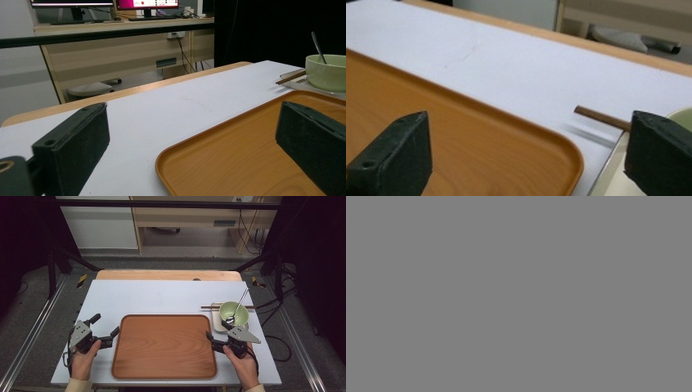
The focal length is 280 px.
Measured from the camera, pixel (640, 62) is forty-four centimetres away.
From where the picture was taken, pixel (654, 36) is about one hundred thirty-two centimetres away.
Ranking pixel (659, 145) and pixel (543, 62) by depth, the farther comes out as pixel (543, 62).
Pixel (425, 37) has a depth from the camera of forty-four centimetres.
